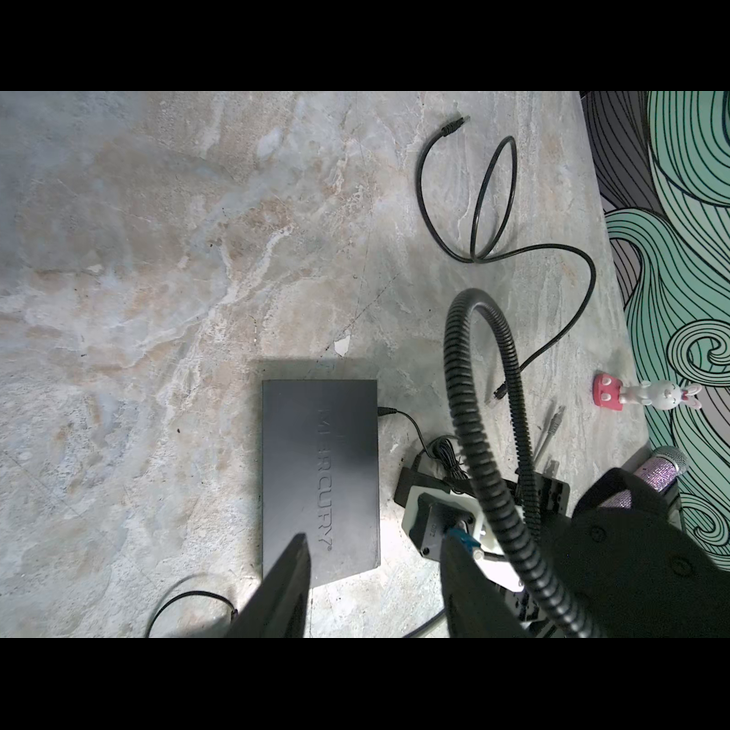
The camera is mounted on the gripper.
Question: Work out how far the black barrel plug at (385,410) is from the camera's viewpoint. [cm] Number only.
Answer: 31.1

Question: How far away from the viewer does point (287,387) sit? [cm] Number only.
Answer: 25.1

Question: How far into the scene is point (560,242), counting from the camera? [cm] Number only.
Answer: 47.8

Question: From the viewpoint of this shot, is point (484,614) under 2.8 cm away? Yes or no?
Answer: No.

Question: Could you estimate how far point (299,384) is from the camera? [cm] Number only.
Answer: 25.5

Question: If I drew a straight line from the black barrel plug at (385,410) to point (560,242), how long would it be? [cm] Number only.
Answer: 40.0

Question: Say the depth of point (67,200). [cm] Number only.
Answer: 21.9

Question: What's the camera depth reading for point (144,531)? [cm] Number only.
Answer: 22.3

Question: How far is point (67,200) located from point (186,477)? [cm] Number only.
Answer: 19.9

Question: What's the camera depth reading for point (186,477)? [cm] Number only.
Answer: 23.7

